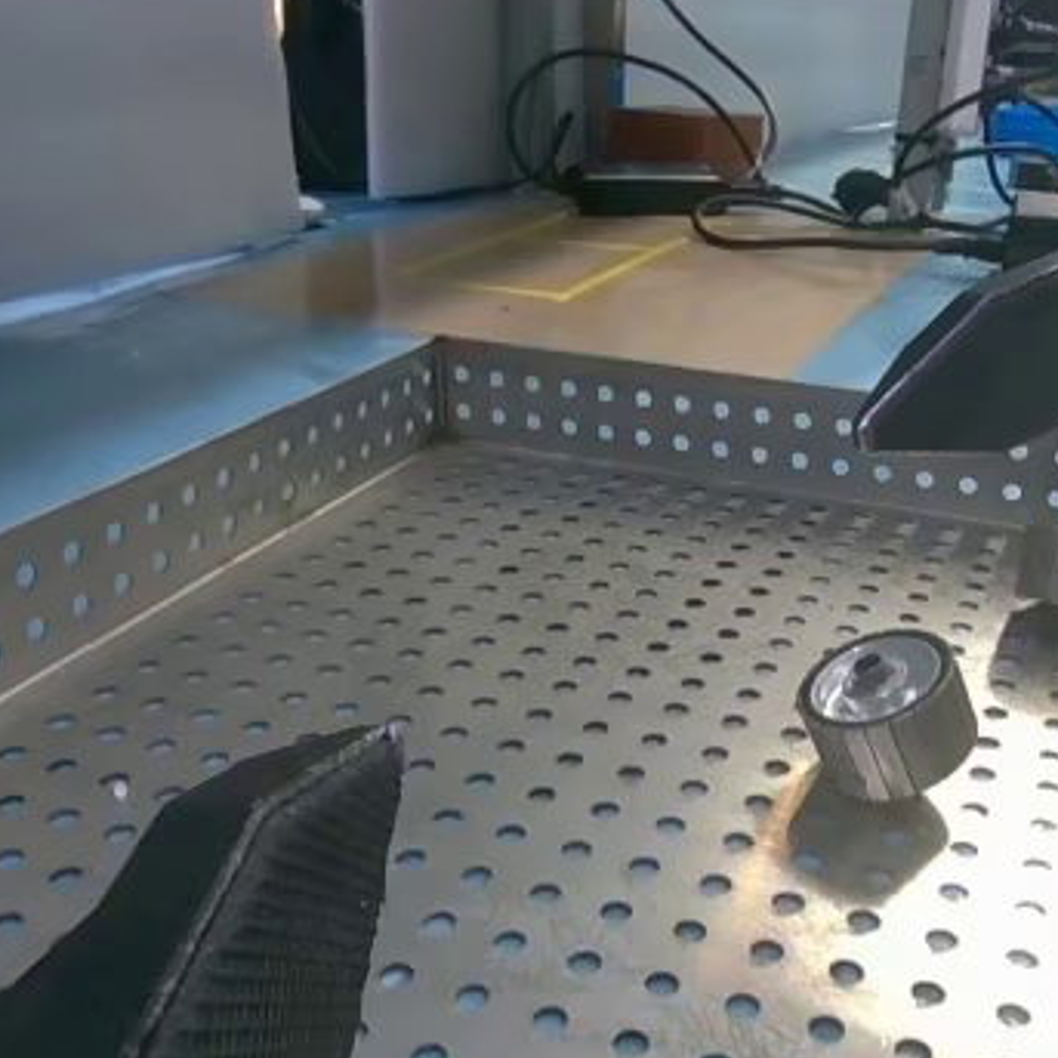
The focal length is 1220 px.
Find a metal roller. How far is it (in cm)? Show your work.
Pixel: (883, 707)
Opposite edges: (815, 749), (963, 685)
Size in pixels = sqrt((963 - 815)**2 + (749 - 685)**2) = 161 px
Physical size ~ 3.5 cm
Distance = focal length * physical size / size in pixels = 1220 * 3.5 / 161 = 26.5 cm
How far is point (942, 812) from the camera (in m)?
0.267
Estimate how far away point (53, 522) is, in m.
0.303
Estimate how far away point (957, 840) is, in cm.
25.8
